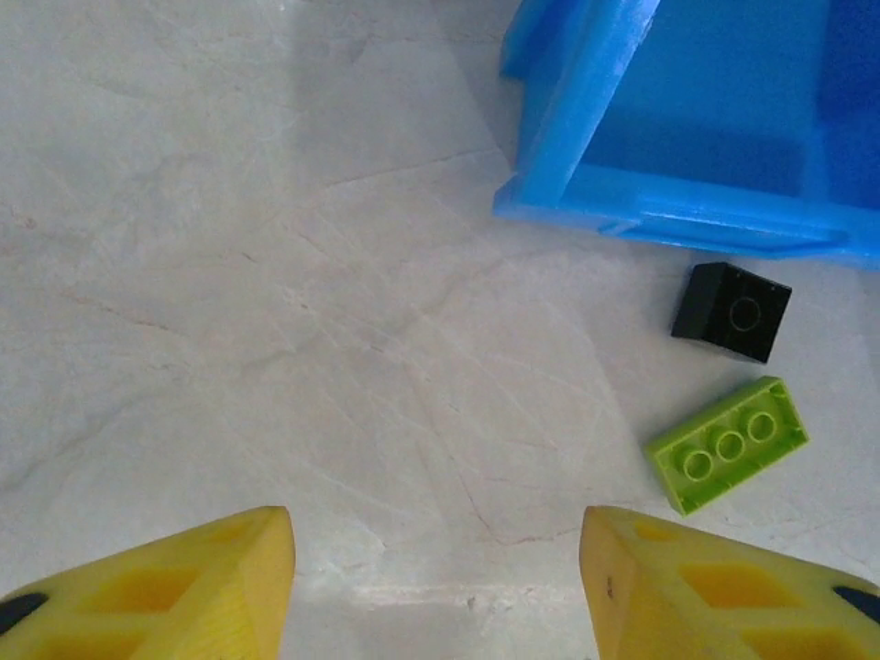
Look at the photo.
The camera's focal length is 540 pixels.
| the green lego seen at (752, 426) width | 3 centimeters |
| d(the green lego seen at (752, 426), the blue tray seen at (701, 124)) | 13 centimeters |
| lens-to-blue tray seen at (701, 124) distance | 22 centimeters |
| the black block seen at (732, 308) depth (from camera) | 21 centimeters |
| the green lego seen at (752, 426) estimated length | 7 centimeters |
